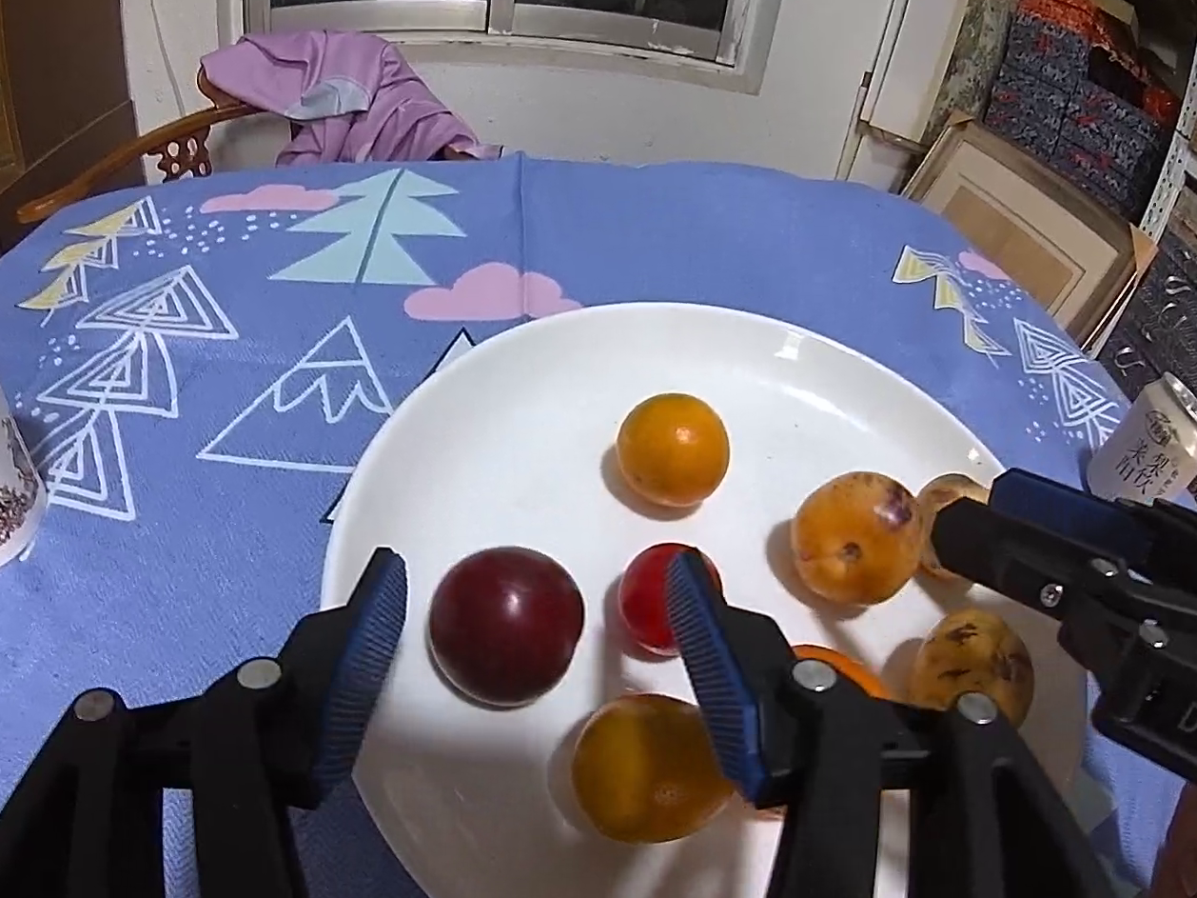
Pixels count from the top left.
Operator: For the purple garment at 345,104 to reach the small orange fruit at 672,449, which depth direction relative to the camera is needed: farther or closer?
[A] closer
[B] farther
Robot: A
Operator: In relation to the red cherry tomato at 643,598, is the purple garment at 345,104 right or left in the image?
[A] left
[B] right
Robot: A
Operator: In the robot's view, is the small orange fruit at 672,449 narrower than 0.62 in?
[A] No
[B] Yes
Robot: A
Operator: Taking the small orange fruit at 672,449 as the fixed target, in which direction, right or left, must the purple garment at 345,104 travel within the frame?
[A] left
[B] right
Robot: B
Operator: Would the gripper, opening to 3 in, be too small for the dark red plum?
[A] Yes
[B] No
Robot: B
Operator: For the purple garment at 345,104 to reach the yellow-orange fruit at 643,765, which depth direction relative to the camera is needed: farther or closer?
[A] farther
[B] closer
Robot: B
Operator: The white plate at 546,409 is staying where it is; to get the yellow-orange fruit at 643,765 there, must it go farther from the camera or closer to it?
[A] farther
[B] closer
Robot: A
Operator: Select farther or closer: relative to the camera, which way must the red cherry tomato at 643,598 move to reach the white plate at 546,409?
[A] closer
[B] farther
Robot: B
